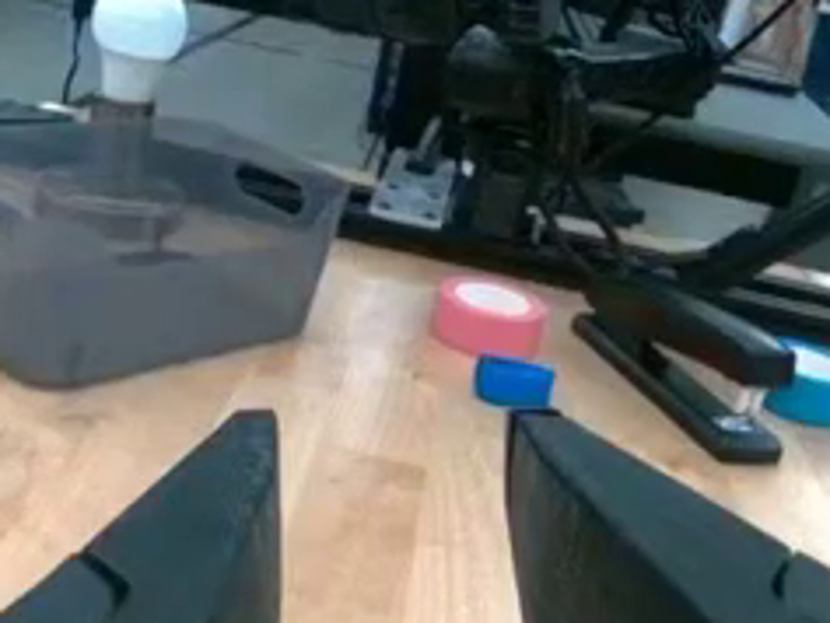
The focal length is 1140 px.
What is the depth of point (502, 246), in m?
0.755
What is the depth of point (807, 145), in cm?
102.2
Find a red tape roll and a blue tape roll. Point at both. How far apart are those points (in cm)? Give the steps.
Red tape roll: at (488, 323), depth ~ 61.1 cm
Blue tape roll: at (821, 400), depth ~ 60.3 cm
Gap in the image plane ~ 18.2 cm
Depth gap = 61.1 - 60.3 = 0.8 cm
Total distance = sqrt(gap in the image plane**2 + depth gap**2) = sqrt(18.2**2 + 0.8**2) = 18.2 cm
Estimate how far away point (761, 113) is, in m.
1.106
